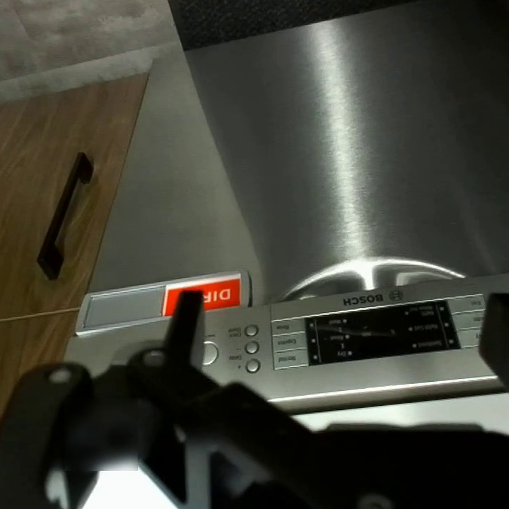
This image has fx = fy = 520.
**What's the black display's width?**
4.2 centimeters

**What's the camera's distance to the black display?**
42.8 centimeters

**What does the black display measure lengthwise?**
11.8 centimeters

